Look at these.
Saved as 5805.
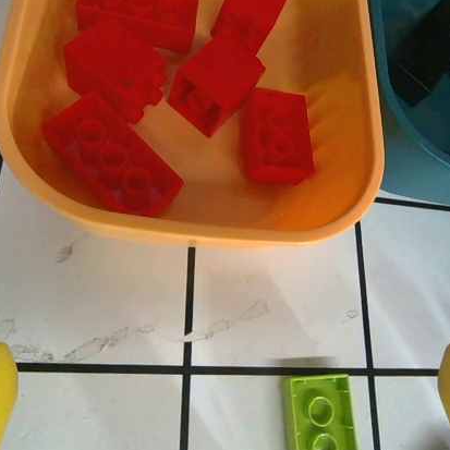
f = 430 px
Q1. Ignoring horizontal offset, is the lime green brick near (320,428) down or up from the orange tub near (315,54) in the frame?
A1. down

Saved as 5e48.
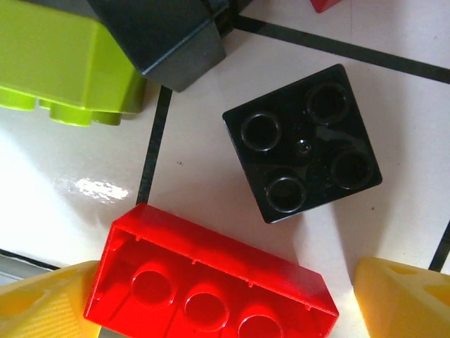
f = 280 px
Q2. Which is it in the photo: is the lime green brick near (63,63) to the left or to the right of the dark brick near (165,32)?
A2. left

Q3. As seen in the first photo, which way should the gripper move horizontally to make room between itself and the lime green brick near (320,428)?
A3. left

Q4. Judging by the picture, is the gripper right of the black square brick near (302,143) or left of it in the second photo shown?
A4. left

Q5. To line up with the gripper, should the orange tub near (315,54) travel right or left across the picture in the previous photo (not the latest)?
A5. left

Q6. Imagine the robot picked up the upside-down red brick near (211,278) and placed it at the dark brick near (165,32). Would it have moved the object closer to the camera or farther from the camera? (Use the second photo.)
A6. closer

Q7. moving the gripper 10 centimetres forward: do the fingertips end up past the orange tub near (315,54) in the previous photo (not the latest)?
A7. no

